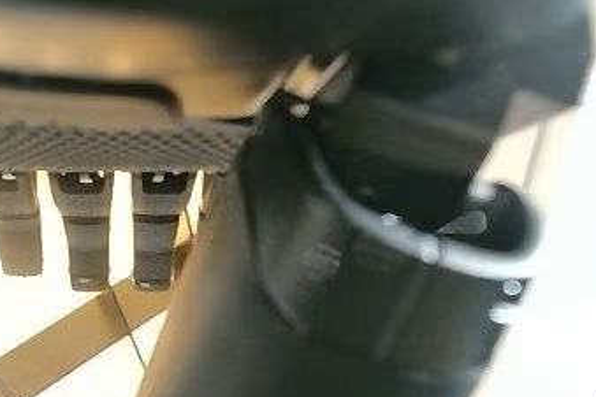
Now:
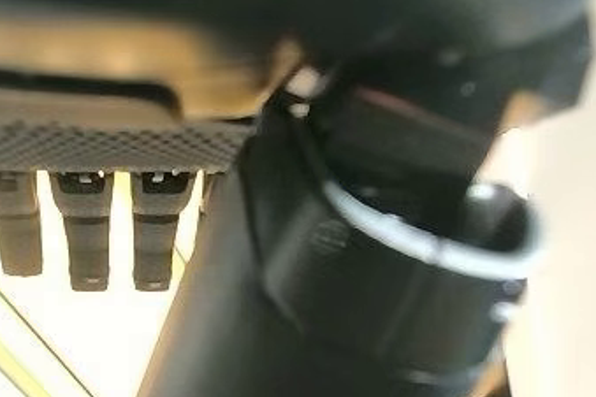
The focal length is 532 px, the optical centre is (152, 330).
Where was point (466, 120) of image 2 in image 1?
on the gripper
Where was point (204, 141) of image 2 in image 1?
on the gripper
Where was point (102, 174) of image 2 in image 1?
on the gripper
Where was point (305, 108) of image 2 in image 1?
on the gripper
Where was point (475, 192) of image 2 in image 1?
on the gripper
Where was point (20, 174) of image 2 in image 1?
on the gripper
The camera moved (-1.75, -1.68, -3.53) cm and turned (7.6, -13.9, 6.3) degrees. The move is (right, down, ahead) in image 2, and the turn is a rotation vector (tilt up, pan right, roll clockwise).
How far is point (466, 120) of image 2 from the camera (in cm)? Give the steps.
In image 1: it moves with the camera, so can't triangulate
Depth by eye ~ 5.2 cm
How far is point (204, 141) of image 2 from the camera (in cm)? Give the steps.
In image 1: it moves with the camera, so can't triangulate
Depth by eye ~ 7.0 cm
